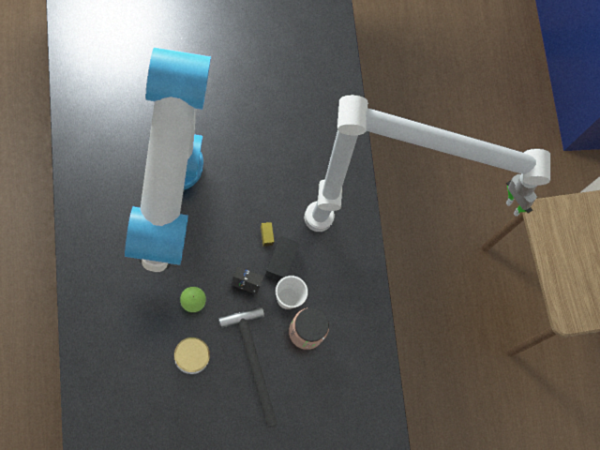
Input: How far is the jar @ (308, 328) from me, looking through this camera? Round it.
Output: 2.4 m
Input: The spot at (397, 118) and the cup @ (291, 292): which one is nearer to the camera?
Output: the spot at (397, 118)
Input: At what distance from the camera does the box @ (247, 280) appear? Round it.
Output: 2.5 m
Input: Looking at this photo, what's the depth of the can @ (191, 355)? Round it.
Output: 2.4 m
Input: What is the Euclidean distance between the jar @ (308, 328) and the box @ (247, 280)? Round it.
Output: 0.2 m
